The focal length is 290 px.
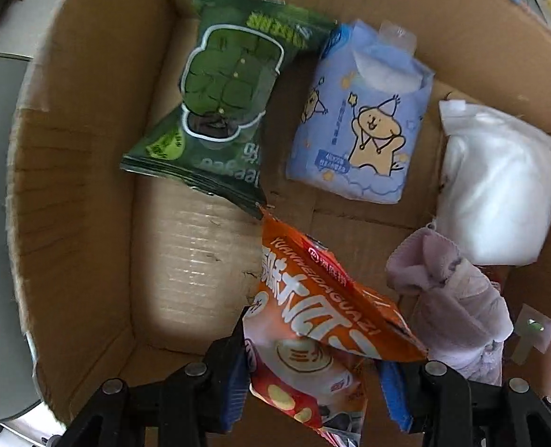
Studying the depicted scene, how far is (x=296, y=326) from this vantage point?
0.08m

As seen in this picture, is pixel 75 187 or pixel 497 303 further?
pixel 75 187

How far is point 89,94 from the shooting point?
10.0cm

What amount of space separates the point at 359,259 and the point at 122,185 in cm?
16.5

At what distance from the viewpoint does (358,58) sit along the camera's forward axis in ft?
0.44

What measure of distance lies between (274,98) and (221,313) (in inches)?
5.83

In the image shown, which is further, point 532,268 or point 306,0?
point 532,268

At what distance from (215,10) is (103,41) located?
0.06 meters

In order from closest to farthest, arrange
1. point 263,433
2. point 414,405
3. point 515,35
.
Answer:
point 414,405 → point 515,35 → point 263,433

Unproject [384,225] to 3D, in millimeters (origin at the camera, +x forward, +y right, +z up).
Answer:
(194, 76, -1)

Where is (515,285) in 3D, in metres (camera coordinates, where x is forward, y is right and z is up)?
(0.194, 0.219, -0.056)

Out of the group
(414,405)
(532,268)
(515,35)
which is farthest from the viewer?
(532,268)

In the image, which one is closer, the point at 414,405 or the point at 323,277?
the point at 414,405

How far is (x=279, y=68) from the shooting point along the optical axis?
0.12 meters

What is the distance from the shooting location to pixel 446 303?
0.10 m

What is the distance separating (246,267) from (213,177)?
0.07 meters

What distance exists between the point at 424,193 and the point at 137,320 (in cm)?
23.2

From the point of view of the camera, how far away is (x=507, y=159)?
0.425ft

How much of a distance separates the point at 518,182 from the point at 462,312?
0.10 metres

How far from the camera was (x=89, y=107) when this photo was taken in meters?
0.10

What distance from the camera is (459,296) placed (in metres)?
0.10

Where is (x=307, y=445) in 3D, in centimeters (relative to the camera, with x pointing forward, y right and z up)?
(12.9, 1.4, -12.6)

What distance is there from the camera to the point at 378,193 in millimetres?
158
